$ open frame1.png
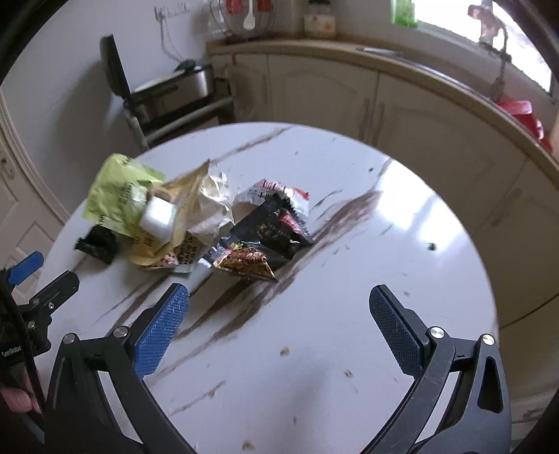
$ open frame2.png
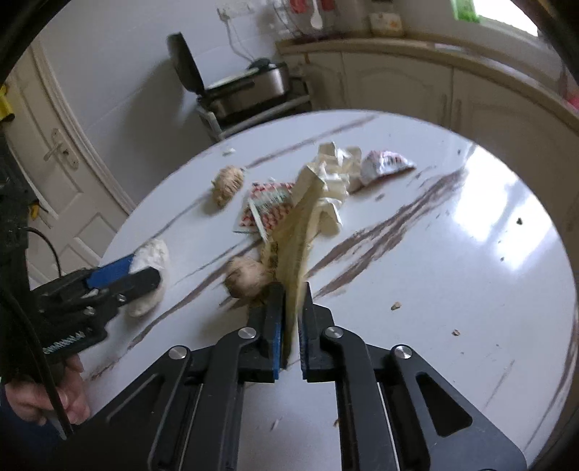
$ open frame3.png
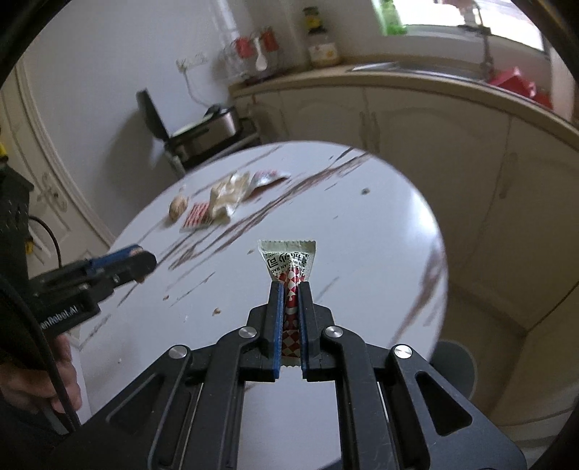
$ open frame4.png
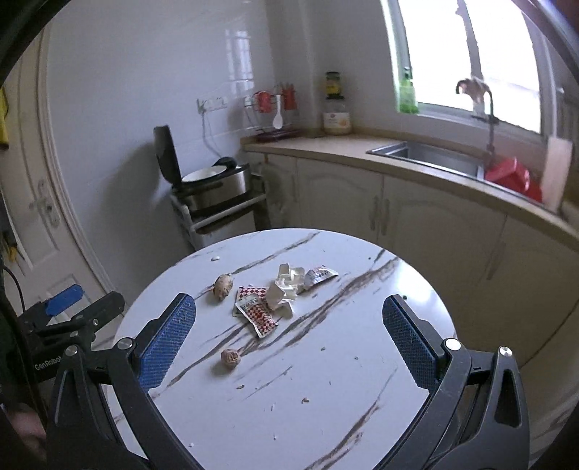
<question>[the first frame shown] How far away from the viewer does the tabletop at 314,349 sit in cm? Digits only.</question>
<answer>12.9</answer>
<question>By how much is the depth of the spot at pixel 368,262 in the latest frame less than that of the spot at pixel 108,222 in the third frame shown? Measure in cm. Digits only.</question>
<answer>58.5</answer>
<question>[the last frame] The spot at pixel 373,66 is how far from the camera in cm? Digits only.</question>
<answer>94.7</answer>
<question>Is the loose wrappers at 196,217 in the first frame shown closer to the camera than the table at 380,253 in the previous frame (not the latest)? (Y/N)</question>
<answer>Y.</answer>
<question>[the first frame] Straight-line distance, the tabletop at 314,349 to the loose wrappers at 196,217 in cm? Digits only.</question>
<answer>13.7</answer>
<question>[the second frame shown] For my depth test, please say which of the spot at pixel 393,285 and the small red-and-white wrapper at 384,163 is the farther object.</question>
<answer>small red-and-white wrapper at 384,163</answer>
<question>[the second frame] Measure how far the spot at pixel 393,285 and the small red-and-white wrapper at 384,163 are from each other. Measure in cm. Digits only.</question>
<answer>12.2</answer>
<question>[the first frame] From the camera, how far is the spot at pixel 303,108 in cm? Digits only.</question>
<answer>67.5</answer>
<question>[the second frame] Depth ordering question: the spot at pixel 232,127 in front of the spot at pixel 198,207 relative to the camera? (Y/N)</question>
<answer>N.</answer>
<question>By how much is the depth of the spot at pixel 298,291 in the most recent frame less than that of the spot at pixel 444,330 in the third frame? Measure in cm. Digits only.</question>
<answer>29.6</answer>
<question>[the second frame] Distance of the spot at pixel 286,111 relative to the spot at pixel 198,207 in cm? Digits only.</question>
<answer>76.3</answer>
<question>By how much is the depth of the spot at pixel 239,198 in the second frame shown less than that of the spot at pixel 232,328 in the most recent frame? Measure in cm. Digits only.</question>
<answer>7.5</answer>
